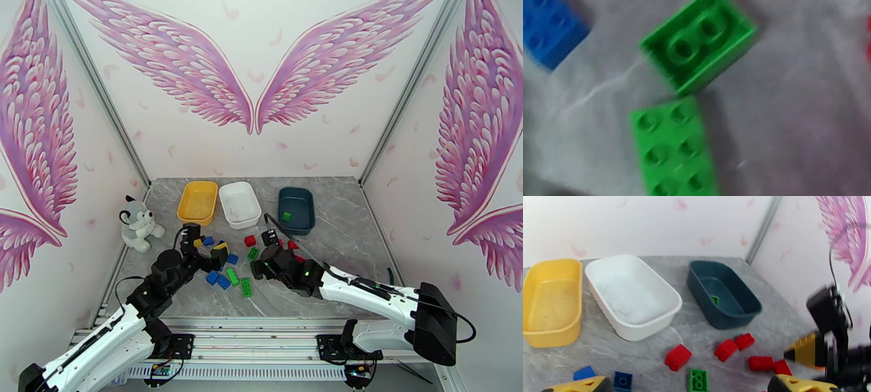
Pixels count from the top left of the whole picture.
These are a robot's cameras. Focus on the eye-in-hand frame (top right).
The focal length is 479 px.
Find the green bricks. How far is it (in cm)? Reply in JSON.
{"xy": [677, 168], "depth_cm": 20.8}
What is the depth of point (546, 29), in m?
0.234
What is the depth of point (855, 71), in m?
0.238
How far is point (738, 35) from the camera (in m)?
0.231
